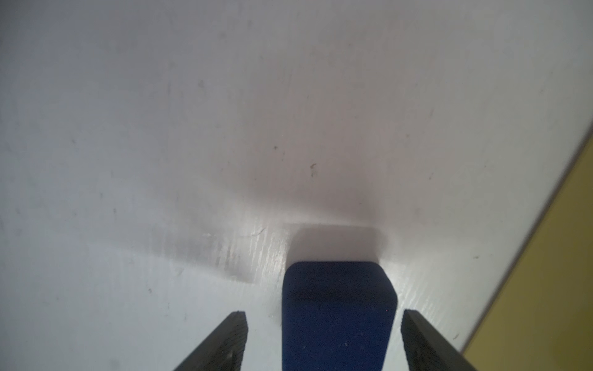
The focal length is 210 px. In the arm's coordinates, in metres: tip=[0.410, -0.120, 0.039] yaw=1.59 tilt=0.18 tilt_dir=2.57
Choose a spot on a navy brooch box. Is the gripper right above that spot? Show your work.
Navy brooch box: pixel (336, 308)
Spot straight below the gripper: (315, 316)
Offset right in the picture ≈ 0.008 m
Offset up in the picture ≈ 0.012 m
Picture right, in the arm's axes = (cos(yaw), sin(yaw)) = (cos(1.59), sin(1.59)) = (-0.019, 1.000)
Picture up, in the arm's axes = (-sin(yaw), cos(yaw)) = (-1.000, -0.019)
Move = offset right · picture right + offset up · picture up = 0.008 · (-0.019, 1.000) + 0.012 · (-1.000, -0.019) = (-0.012, 0.008) m
Target = tip + move = (0.410, -0.120) + (-0.012, 0.008) = (0.398, -0.112) m
Length of the move = √((-0.012)² + 0.008²) = 0.014 m
Lined up (within 0.02 m)? 0.014 < 0.02, so yes
